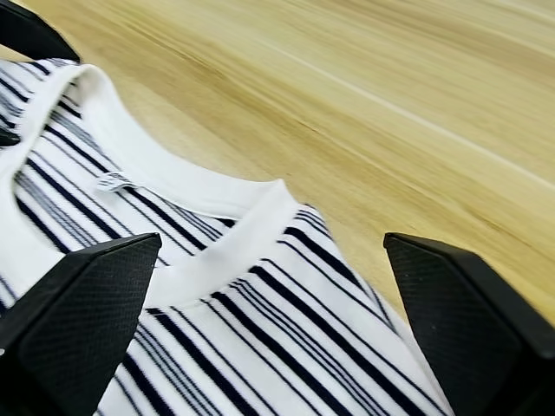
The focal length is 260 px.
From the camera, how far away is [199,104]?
21.3 cm

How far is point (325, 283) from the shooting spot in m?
0.132

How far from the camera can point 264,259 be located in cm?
13.9

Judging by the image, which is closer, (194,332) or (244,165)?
(194,332)

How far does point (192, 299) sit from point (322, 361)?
0.222ft

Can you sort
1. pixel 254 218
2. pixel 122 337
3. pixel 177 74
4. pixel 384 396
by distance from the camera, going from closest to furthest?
pixel 122 337
pixel 384 396
pixel 254 218
pixel 177 74

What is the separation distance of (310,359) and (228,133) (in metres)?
0.160

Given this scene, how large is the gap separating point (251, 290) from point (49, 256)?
0.110 m

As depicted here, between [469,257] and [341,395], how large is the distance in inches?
3.21

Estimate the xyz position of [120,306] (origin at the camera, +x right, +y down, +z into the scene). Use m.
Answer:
(-0.045, 0.024, 0.076)

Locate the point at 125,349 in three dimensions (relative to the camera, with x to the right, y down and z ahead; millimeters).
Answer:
(-45, 38, 79)

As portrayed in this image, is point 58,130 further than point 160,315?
Yes

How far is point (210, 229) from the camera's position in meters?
0.152

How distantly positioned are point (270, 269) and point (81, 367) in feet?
0.285

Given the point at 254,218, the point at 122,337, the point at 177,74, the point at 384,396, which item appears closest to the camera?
the point at 122,337

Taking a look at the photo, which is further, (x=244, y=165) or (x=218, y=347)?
(x=244, y=165)

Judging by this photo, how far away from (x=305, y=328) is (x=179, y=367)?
59mm

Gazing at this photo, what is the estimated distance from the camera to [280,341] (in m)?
0.121

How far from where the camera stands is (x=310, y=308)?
12.7 centimetres

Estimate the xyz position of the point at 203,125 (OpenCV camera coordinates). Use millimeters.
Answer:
(-55, -75, 201)

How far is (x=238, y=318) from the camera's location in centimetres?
12.7

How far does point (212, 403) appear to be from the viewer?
111mm

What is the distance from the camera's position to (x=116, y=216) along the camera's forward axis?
0.157 metres
